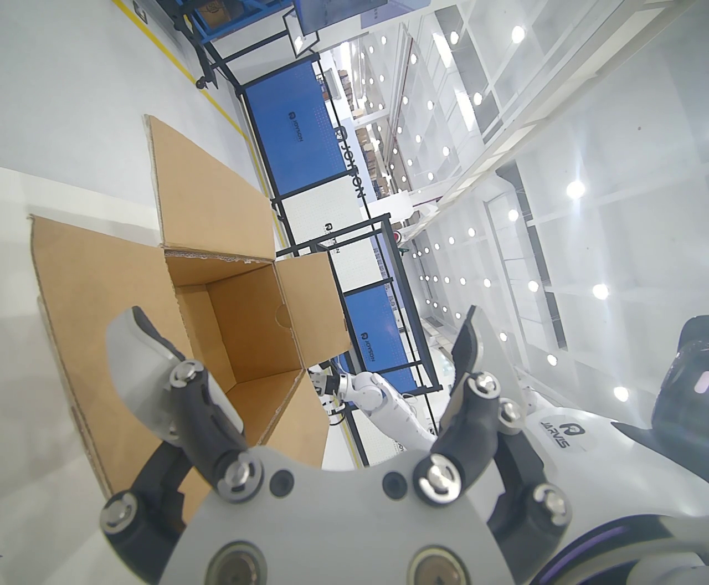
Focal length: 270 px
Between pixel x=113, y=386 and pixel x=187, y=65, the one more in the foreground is pixel x=113, y=386.
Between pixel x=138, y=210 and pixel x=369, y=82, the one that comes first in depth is pixel x=138, y=210.
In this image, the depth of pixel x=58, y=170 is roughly 0.9 meters.
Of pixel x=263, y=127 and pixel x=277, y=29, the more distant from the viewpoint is pixel x=263, y=127.
